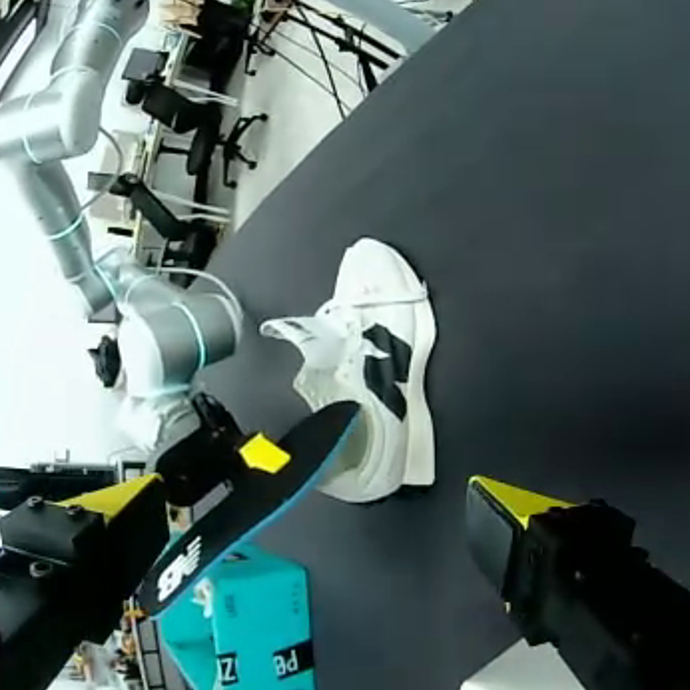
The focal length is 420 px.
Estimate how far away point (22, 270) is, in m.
2.84
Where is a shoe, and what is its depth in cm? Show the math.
Location: (367, 344)
Opposite edges: (301, 396), (429, 350)
Size in pixels = sqrt((429 - 301)**2 + (396 - 350)**2) = 136 px
Actual size ~ 14.1 cm
Distance = focal length * actual size / size in pixels = 420 * 14.1 / 136 = 43.5 cm
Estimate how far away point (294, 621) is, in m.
0.52
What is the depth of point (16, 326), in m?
2.73
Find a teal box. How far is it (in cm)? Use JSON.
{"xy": [244, 655], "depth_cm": 46.3}
